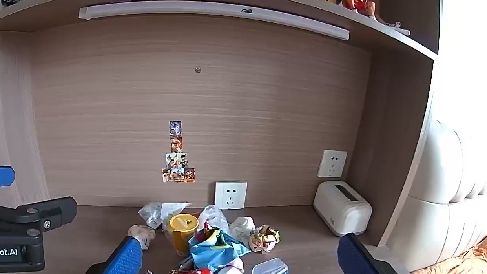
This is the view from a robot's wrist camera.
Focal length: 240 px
How much jaw opening does the white wall socket @ column 230, row 192 require in meters?
0.083 m.

need distance the white wall socket @ column 230, row 192 to the yellow cup @ column 181, row 226
Report lengths in meters.
0.225 m.

